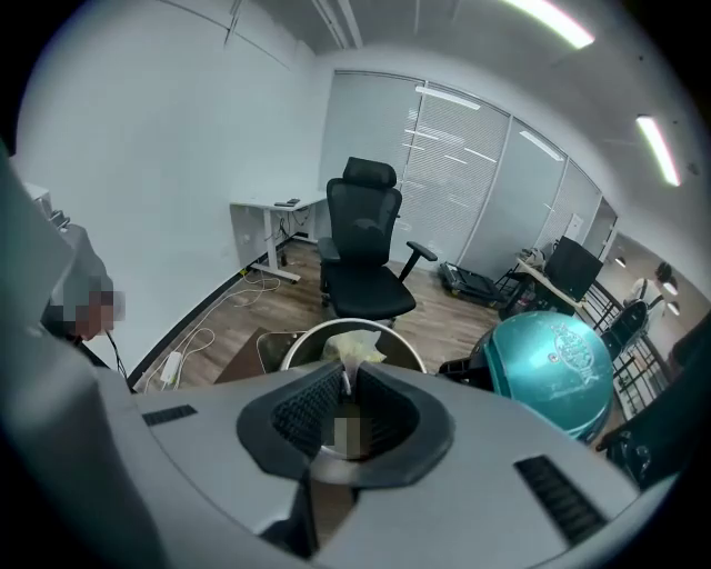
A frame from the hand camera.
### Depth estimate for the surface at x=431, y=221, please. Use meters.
2.07

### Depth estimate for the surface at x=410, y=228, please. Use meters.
2.19

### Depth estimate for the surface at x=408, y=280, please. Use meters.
2.08

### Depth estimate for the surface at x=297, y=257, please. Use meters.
2.08

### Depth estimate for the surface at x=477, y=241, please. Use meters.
2.02

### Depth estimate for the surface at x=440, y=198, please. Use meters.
1.89

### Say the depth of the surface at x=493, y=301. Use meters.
1.86

